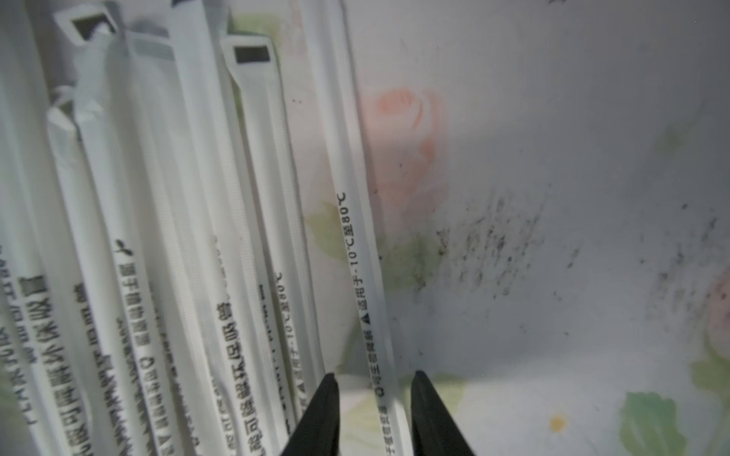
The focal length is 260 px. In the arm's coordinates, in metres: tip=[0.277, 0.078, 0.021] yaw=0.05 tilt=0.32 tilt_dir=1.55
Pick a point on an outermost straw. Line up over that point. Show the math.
Outermost straw: pixel (365, 308)
Spot straight below the gripper: (366, 364)
Error right in the image ≈ -0.001 m
Error up in the image ≈ 0.022 m
Image right, in the arm's axes = (cos(yaw), sin(yaw)) = (cos(0.05), sin(0.05)) = (0.999, 0.050)
Image up, in the arm's axes = (-sin(yaw), cos(yaw)) = (-0.050, 0.999)
Move = error right × image right + error up × image up = -0.001 × (0.999, 0.050) + 0.022 × (-0.050, 0.999) = (-0.002, 0.022) m
Target = tip + move = (0.277, 0.078) + (-0.002, 0.022) = (0.275, 0.100) m
Length of the move = √((-0.002)² + 0.022²) = 0.022 m
Lined up to begin with (within 0.02 m)? 0.022 ≥ 0.02, so no
